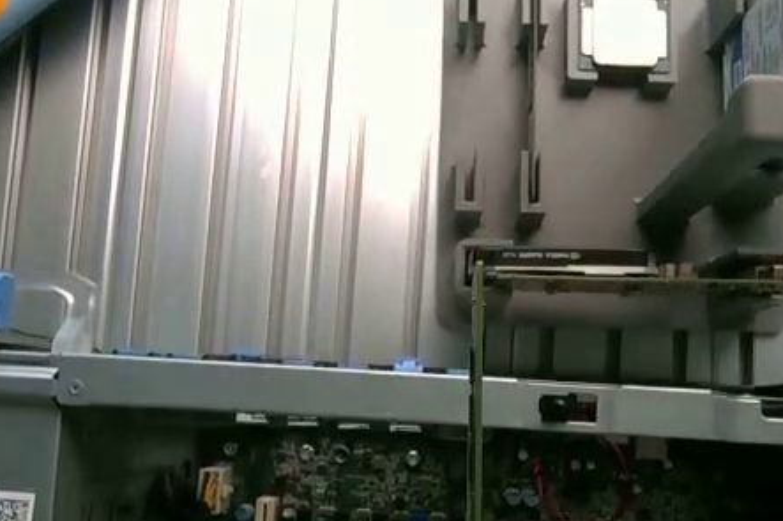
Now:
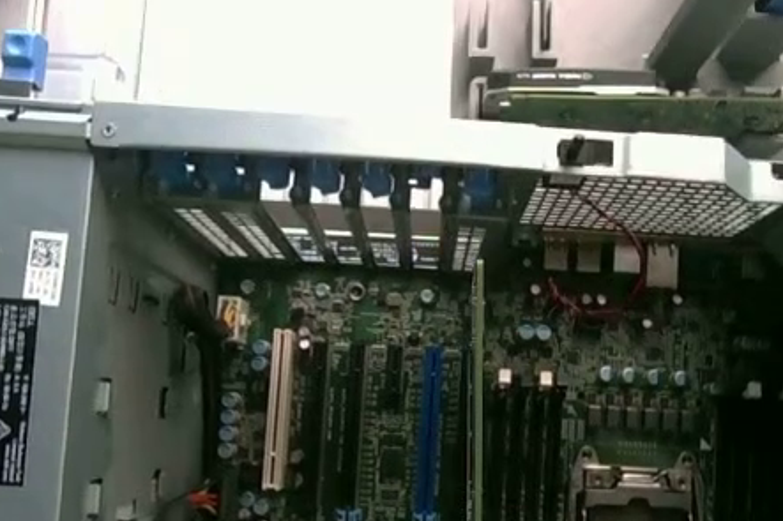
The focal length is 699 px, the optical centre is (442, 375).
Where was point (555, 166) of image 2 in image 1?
[537, 424]
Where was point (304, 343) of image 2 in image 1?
[288, 512]
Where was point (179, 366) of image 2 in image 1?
out of view
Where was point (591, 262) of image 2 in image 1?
hidden
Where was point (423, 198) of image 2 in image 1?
hidden
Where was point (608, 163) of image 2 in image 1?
[592, 418]
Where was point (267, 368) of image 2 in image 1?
out of view
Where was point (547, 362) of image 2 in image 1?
out of view
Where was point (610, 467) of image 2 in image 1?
out of view
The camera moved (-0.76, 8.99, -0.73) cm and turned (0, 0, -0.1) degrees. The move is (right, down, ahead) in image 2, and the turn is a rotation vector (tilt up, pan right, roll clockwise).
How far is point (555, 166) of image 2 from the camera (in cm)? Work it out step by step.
Match in image 1: (537, 424)
Lens distortion: small
With the camera's turn undone = (537, 424) rotated by (0, 0, 0.1) degrees = (537, 424)
Disparity in y = 424 − 166 = 258 px
Pixels from centre = 424 − 375 = 49 px
Depth = (focal length × move down − pixels from centre × move ahead) / disparity = (699 × 8.99 − 49 × (-0.73)) / 258 = (6284.01 − (-35.77)) / 258 = 6319.78 / 258 = 24.5 cm
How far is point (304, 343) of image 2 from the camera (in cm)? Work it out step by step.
Match in image 1: (288, 512)
Lens distortion: small
With the camera's turn undone = (288, 512) rotated by (0, 0, 0.1) degrees = (288, 512)
Disparity in y = 512 − 343 = 169 px
Pixels from centre = 512 − 375 = 137 px
Depth = (focal length × move down − pixels from centre × move ahead) / disparity = (699 × 8.99 − 137 × (-0.73)) / 169 = (6284.01 − (-100.01)) / 169 = 6384.02 / 169 = 37.8 cm
